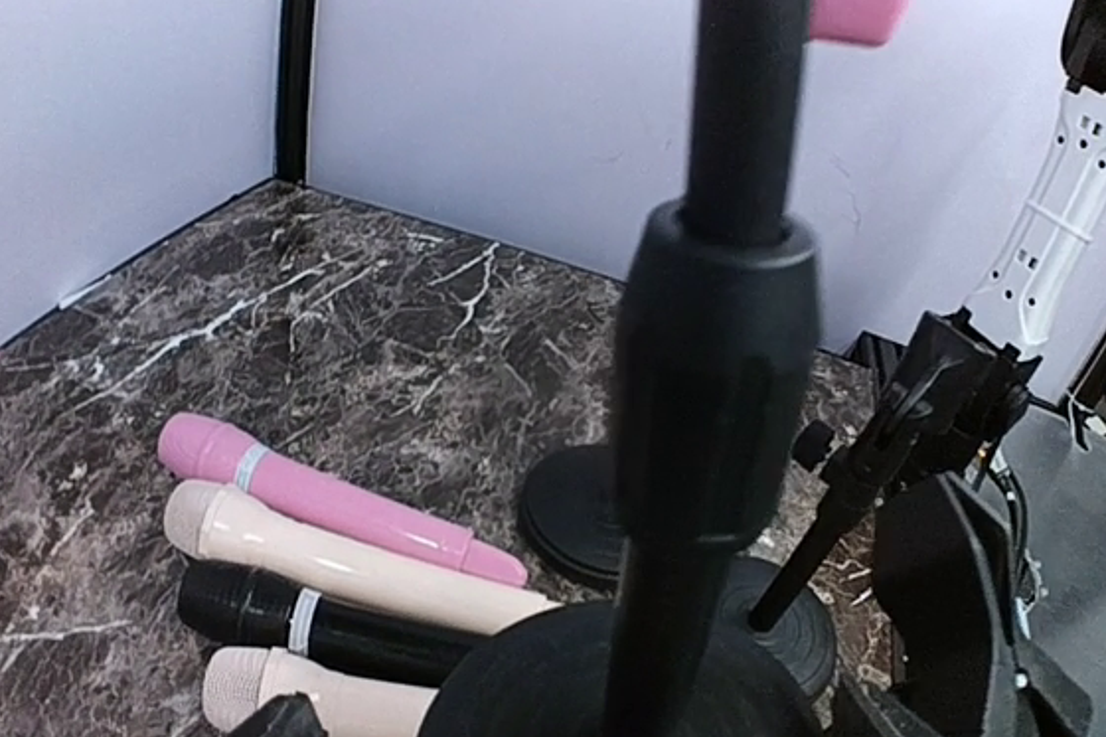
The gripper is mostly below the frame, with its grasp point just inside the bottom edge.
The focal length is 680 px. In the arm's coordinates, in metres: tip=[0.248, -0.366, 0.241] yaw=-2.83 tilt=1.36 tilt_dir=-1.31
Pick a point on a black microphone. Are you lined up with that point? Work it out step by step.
Black microphone: at (232, 603)
Going straight down, the gripper lands at: (576, 733)
Error right in the image: about -0.129 m
Error up in the image: about 0.125 m
Image right, in the arm's axes = (cos(yaw), sin(yaw)) = (cos(-2.83), sin(-2.83)) = (-0.952, -0.307)
Image up, in the arm's axes = (-sin(yaw), cos(yaw)) = (0.307, -0.952)
Move = error right * image right + error up * image up = -0.129 * (-0.952, -0.307) + 0.125 * (0.307, -0.952) = (0.161, -0.079) m
New position = tip + move = (0.248, -0.366) + (0.161, -0.079) = (0.409, -0.445) m
Distance to move = sqrt(0.161^2 + (-0.079)^2) = 0.179 m
Lined up (within 0.02 m)? 0.179 >= 0.02, so no
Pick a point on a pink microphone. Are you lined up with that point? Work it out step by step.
Pink microphone: at (202, 449)
Going straight down, the gripper lands at: (576, 733)
Error right in the image: about -0.181 m
Error up in the image: about 0.220 m
Image right, in the arm's axes = (cos(yaw), sin(yaw)) = (cos(-2.83), sin(-2.83)) = (-0.952, -0.307)
Image up, in the arm's axes = (-sin(yaw), cos(yaw)) = (0.307, -0.952)
Move = error right * image right + error up * image up = -0.181 * (-0.952, -0.307) + 0.220 * (0.307, -0.952) = (0.240, -0.154) m
New position = tip + move = (0.248, -0.366) + (0.240, -0.154) = (0.488, -0.520) m
Distance to move = sqrt(0.240^2 + (-0.154)^2) = 0.285 m
Lined up (within 0.02 m)? 0.285 >= 0.02, so no
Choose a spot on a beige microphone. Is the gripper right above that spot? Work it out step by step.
Beige microphone: at (214, 520)
Going straight down, the gripper lands at: (576, 733)
Error right in the image: about -0.153 m
Error up in the image: about 0.169 m
Image right, in the arm's axes = (cos(yaw), sin(yaw)) = (cos(-2.83), sin(-2.83)) = (-0.952, -0.307)
Image up, in the arm's axes = (-sin(yaw), cos(yaw)) = (0.307, -0.952)
Move = error right * image right + error up * image up = -0.153 * (-0.952, -0.307) + 0.169 * (0.307, -0.952) = (0.198, -0.114) m
New position = tip + move = (0.248, -0.366) + (0.198, -0.114) = (0.446, -0.480) m
Distance to move = sqrt(0.198^2 + (-0.114)^2) = 0.228 m
Lined up (within 0.02 m)? 0.228 >= 0.02, so no
